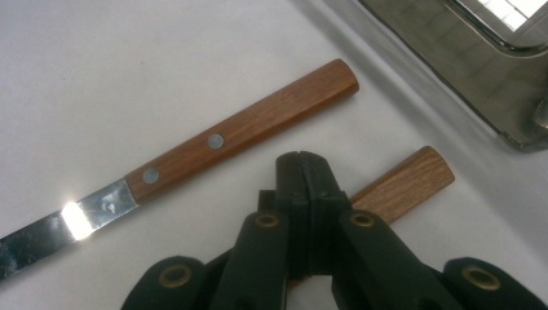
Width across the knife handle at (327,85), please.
approx. 0.5 inches
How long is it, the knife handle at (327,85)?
approx. 3.8 inches
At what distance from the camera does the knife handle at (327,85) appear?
approx. 4.4 inches
